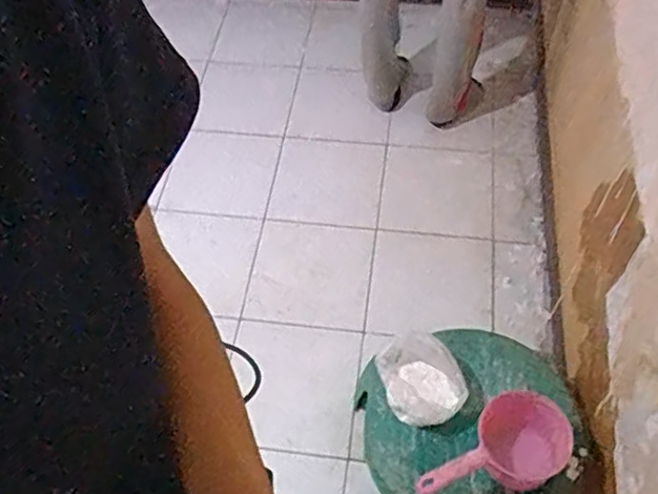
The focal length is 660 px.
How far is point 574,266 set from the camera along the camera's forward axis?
1.502 m

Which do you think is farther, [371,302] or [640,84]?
[371,302]

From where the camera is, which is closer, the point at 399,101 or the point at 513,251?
the point at 513,251

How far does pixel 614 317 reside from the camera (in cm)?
110.1

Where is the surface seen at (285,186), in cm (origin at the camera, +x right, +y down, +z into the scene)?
(-12.3, -17.0, 186.1)

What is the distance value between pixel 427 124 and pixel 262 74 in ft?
1.786

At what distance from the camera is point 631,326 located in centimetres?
103.6

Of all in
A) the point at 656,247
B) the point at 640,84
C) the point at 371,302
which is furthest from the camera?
the point at 371,302

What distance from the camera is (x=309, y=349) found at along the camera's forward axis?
1540mm

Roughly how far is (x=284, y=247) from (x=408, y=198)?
379 mm

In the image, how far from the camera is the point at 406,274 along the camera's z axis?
165.9 cm

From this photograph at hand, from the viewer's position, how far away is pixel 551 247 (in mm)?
1612

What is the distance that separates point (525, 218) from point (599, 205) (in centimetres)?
42.3

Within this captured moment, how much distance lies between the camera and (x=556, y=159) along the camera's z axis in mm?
1656

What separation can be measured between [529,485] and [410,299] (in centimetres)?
60.7

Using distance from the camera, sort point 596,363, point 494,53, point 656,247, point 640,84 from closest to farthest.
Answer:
point 656,247 < point 640,84 < point 596,363 < point 494,53

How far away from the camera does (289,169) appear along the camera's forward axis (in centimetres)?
189.2

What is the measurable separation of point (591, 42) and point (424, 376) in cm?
83.3

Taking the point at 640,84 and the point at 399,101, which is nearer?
the point at 640,84

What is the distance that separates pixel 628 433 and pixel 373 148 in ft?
3.695

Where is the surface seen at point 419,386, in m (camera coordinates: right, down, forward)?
(0.162, 0.247, 1.174)

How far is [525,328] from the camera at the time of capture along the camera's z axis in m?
1.501

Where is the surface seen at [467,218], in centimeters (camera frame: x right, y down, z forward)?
(36.2, -7.6, 172.8)
